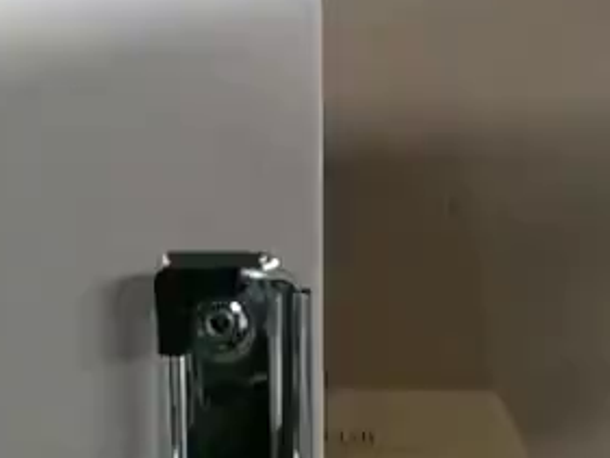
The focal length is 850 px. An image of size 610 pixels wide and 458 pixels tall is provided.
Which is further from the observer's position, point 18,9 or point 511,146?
point 511,146

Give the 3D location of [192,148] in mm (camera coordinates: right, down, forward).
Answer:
(-20, -14, 153)

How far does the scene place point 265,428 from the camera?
0.471ft

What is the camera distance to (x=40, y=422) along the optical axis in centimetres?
15.8

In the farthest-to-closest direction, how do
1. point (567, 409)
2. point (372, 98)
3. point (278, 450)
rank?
point (567, 409)
point (372, 98)
point (278, 450)

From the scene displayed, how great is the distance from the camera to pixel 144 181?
15.3 centimetres

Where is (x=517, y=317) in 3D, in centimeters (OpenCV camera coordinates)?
(16.2, 6.8, 64.7)

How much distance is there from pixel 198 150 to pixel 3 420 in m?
0.063

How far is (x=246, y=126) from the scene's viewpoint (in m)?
0.153

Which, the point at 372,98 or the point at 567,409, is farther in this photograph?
the point at 567,409

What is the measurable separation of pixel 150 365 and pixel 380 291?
0.488 m

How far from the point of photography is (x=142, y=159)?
0.500 feet

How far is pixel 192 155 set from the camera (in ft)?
0.501

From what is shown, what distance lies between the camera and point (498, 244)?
24.78 inches

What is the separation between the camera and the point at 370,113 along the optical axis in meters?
0.600

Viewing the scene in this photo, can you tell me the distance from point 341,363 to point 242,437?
51.4 cm

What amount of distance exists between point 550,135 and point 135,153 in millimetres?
503
